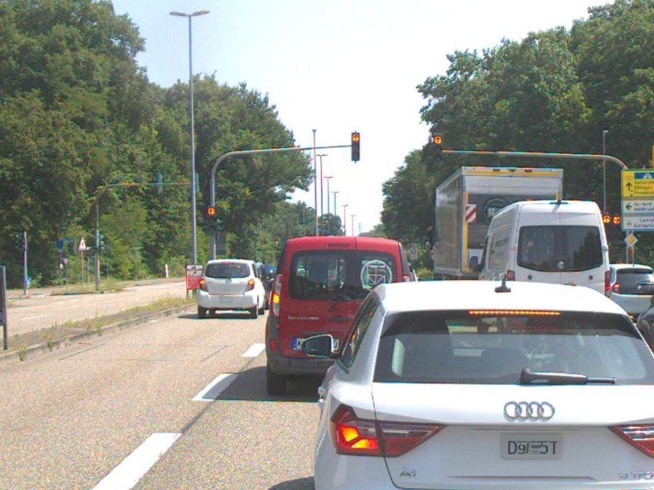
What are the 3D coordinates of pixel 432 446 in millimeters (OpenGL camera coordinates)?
(414, -755, -4430)

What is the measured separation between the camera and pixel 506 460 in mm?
4409

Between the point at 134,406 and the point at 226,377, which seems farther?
the point at 226,377

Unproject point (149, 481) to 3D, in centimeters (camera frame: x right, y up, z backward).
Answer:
(-123, -157, -795)

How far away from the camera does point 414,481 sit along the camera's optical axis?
14.5 feet

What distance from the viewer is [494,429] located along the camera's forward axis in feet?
14.5

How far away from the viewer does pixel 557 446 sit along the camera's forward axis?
4478mm

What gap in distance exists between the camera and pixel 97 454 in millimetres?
9117

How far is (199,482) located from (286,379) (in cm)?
505

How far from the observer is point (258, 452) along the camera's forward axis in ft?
30.1

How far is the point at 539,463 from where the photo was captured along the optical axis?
4565mm

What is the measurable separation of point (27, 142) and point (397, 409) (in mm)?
79688

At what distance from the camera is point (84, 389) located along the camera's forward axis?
13.6 meters

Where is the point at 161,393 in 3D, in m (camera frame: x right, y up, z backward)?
(-1.92, -1.64, -13.26)

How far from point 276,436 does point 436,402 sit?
5650mm

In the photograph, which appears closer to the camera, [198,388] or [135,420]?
[135,420]

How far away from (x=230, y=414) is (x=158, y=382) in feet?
10.8

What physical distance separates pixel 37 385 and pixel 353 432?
1012 cm

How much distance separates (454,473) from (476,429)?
7.4 inches

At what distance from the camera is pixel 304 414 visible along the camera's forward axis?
1157 cm

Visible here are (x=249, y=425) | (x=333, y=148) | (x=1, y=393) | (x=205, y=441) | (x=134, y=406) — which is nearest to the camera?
(x=205, y=441)

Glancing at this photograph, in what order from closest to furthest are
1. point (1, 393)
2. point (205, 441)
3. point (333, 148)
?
point (205, 441)
point (1, 393)
point (333, 148)

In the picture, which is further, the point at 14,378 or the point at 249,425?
the point at 14,378
